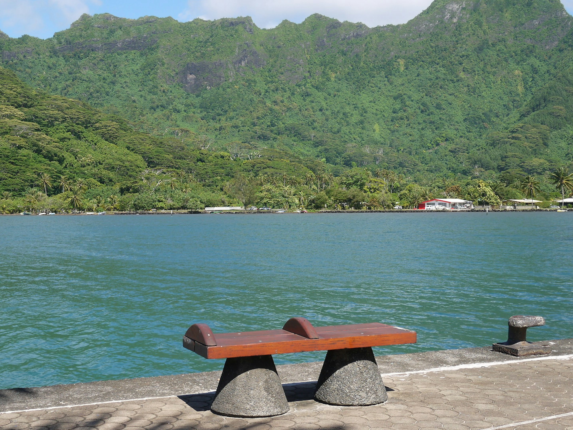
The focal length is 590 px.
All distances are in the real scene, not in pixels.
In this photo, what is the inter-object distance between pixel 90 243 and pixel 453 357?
55.2 meters

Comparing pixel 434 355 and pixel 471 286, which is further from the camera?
pixel 471 286

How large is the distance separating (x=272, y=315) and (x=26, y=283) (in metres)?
15.2

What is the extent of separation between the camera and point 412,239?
6506cm

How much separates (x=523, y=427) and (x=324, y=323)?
12.6 meters

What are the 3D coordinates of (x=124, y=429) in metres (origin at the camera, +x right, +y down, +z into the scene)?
(-1.55, 2.05, 5.59)

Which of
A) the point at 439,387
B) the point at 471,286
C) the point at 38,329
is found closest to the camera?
the point at 439,387

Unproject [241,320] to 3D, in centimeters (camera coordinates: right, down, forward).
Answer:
(-148, 343, 1922)

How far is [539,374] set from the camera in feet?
25.6

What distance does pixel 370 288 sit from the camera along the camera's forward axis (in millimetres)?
27009

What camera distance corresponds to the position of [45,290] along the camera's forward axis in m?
26.6

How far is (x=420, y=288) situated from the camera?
87.6ft

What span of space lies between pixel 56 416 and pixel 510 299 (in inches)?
816

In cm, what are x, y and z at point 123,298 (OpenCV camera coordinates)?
(-679, 345, 2433)

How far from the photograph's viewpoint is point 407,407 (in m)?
6.46

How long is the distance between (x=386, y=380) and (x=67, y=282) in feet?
82.0

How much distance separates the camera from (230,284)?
94.8 feet

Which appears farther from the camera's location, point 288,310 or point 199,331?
point 288,310

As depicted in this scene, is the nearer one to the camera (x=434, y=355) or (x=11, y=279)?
(x=434, y=355)

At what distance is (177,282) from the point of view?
97.0 feet

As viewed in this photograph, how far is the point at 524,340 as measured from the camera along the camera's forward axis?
30.1 feet

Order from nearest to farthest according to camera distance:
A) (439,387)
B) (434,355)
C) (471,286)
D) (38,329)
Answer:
(439,387)
(434,355)
(38,329)
(471,286)

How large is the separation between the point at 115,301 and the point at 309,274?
1239cm
